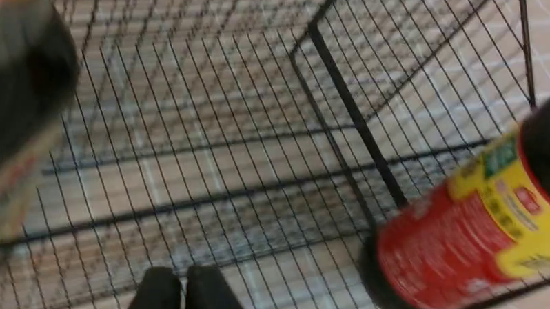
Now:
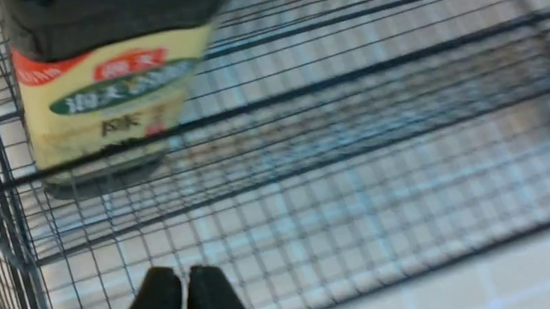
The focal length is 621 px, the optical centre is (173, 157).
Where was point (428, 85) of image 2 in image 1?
[258, 217]
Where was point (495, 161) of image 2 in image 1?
[311, 291]
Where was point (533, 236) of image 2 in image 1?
out of view
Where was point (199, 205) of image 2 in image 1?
out of view
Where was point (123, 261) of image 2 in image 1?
out of view
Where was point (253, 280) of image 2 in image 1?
out of view
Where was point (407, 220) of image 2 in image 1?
out of view
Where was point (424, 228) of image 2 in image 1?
out of view
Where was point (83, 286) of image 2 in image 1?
out of view
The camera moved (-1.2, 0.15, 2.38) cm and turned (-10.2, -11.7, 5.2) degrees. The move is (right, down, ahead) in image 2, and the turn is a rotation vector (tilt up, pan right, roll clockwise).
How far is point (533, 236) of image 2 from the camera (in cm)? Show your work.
Match in image 1: out of view, so can't triangulate
Estimated depth ≈ 35.6 cm
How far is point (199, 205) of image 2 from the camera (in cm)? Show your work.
Match in image 1: out of view, so can't triangulate
Estimated depth ≈ 35.6 cm
